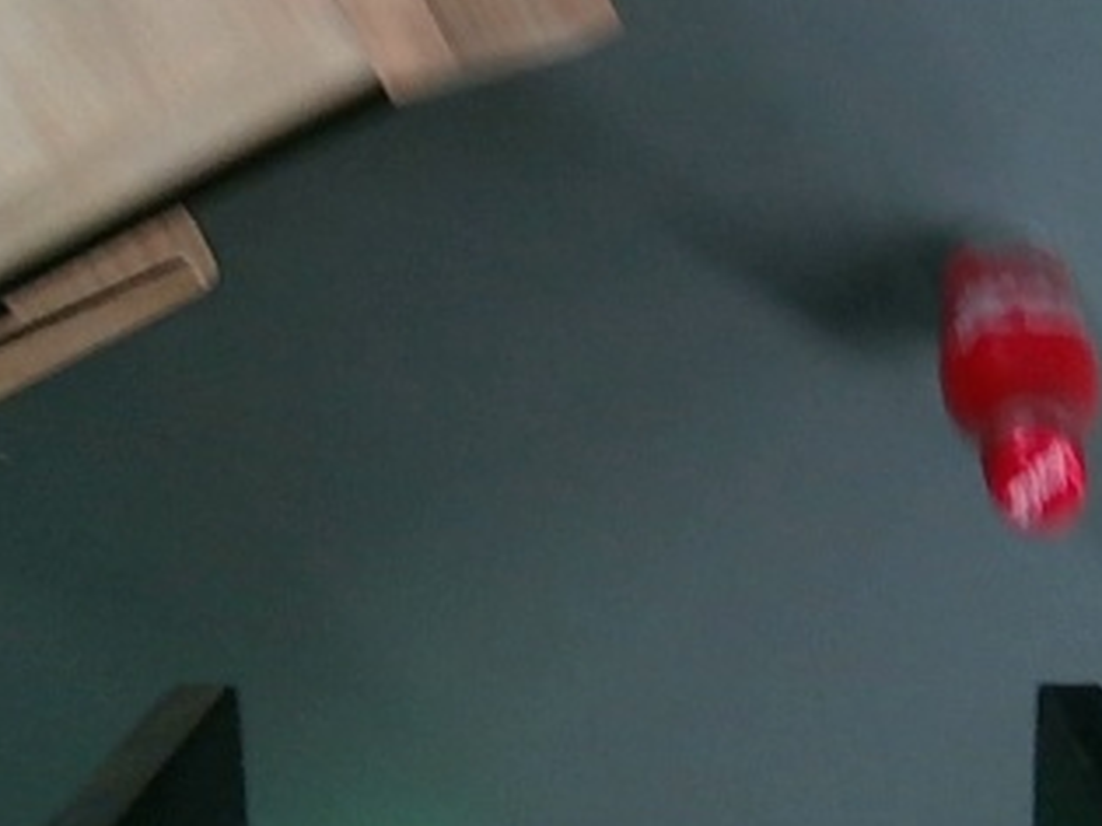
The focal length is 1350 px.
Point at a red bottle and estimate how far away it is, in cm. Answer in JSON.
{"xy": [1023, 386], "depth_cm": 40.6}
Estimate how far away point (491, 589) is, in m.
0.625
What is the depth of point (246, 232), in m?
0.597
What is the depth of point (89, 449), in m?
0.640
